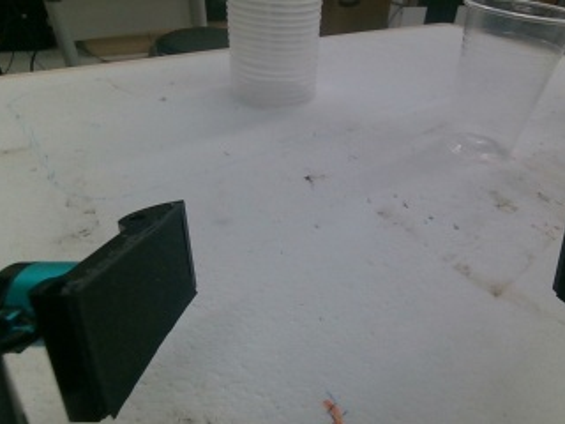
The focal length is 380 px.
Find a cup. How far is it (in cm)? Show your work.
Position in the image: (274, 25)
Endpoints: (230, 53), (316, 53)
Size in the image = 316 - 230 = 86 px
Physical size ≈ 6.6 cm
Distance from the camera = focal length × physical size / size in the image = 380 × 6.6 / 86 = 29.2 cm
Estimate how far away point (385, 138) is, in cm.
28.3
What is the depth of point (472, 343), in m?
0.150
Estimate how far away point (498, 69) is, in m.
0.238
